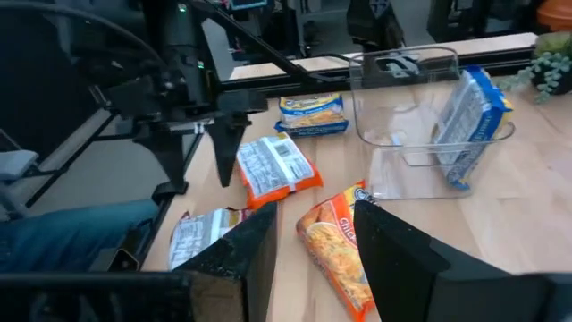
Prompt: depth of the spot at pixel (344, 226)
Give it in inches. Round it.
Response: 13

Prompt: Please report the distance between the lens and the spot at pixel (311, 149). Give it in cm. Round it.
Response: 50

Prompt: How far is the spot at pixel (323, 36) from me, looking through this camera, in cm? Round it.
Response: 302

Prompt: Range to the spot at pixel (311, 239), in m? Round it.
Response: 0.34

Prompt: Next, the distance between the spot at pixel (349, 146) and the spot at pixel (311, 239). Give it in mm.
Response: 205

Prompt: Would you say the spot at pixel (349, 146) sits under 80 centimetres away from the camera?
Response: yes

